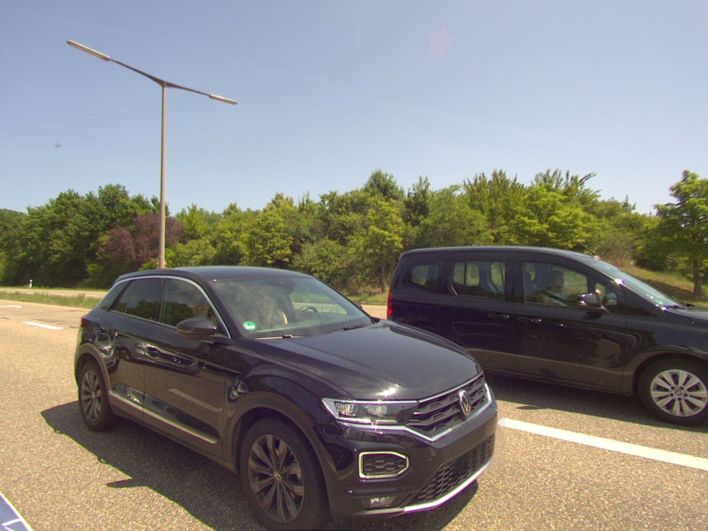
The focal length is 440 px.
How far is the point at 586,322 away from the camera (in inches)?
194

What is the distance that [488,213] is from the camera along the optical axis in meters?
31.6

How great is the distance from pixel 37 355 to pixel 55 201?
208 feet

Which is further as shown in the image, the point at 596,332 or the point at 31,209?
the point at 31,209

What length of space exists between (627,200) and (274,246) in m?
32.1

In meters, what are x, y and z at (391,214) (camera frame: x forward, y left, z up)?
(29.34, -2.43, 3.27)

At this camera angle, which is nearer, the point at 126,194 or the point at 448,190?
the point at 448,190

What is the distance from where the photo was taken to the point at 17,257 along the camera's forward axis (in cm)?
6753

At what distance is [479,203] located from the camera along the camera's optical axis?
110ft

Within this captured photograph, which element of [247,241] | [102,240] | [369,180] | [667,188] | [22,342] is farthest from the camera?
[102,240]

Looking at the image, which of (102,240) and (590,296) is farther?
(102,240)

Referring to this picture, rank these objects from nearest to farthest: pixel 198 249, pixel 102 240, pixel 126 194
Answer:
pixel 198 249
pixel 102 240
pixel 126 194

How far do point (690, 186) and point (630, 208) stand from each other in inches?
636

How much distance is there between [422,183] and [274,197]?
87.5ft

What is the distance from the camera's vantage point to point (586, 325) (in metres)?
4.95

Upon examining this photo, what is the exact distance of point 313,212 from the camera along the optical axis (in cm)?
4226

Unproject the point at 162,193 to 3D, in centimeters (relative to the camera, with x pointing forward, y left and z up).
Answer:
(1664, 742, 270)

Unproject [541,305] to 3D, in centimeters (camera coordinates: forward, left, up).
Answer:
(523, -215, -45)

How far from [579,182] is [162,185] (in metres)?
34.0

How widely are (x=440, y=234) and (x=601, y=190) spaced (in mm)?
15622

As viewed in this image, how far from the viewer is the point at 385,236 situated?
27.5 meters

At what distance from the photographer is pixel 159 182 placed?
16.7 meters

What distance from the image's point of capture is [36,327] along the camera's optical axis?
12.3m
